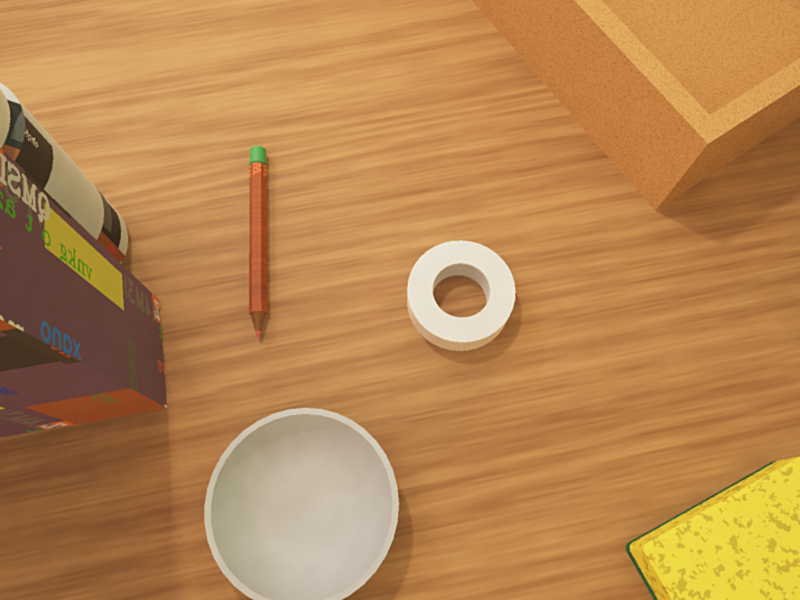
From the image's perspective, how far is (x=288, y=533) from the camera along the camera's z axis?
1.143ft

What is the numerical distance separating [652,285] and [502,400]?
0.11m

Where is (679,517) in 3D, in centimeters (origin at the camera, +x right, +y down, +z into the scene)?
(14.1, 11.0, 34.4)

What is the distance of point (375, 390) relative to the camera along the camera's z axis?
376mm

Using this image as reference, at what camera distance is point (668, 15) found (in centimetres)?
45.5

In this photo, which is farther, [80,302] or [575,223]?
[575,223]

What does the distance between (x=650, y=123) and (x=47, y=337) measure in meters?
0.31

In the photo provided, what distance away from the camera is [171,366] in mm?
381

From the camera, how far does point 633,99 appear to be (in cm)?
37.2

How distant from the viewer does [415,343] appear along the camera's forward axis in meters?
0.39

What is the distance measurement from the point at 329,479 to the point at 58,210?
18.4 cm

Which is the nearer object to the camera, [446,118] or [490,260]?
[490,260]

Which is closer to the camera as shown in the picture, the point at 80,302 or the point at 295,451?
the point at 80,302

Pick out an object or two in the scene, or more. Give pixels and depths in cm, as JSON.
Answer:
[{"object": "bowl", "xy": [301, 507], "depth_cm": 35.3}]

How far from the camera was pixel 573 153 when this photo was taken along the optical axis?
0.42m

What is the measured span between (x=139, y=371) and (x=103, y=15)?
267mm

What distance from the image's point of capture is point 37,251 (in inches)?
9.91

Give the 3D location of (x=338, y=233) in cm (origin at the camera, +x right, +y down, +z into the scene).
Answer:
(-3.7, -4.0, 40.7)
